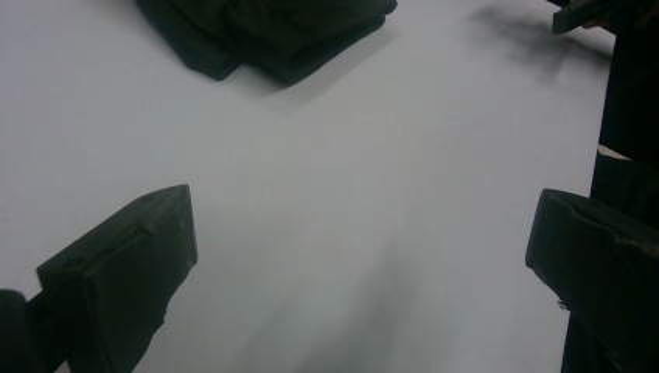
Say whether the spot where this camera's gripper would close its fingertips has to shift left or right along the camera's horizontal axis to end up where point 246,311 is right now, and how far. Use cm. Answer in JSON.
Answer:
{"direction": "left", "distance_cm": 4.3}

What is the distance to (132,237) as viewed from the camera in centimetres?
6.7

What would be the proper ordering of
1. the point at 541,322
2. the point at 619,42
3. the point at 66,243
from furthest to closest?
the point at 619,42 > the point at 541,322 > the point at 66,243

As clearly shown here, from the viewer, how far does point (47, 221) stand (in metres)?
0.139

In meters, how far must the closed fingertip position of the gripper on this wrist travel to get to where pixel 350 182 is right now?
0.078

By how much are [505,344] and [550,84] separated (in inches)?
11.28

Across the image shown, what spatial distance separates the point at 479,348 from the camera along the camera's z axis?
14.8cm

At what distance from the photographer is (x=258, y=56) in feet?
0.703

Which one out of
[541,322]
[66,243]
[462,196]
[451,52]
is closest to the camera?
[66,243]

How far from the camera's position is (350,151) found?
8.11 inches

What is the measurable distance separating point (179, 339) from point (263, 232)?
2.18 inches

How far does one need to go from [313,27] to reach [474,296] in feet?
0.617

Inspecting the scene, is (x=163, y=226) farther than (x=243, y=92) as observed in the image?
No

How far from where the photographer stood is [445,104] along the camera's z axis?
263 mm

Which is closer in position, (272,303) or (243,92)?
(272,303)

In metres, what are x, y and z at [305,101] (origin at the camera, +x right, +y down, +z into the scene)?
(-0.016, -0.057, 0.225)

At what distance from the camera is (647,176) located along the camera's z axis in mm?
297

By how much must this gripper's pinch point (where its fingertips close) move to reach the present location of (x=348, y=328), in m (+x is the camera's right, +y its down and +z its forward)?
(-0.002, 0.052, 0.027)

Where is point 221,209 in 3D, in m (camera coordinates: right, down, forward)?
(-0.052, 0.011, 0.162)

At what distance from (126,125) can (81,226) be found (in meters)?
0.063

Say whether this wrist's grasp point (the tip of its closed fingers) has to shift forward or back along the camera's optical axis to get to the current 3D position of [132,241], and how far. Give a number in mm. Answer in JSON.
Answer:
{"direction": "back", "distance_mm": 48}

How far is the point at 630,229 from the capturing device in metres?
0.067

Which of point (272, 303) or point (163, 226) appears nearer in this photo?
point (163, 226)

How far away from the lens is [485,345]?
150 millimetres

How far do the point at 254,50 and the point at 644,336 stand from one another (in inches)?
8.55

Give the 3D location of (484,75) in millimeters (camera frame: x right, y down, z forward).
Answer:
(142, -103, 310)

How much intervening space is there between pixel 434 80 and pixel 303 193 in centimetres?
17.3
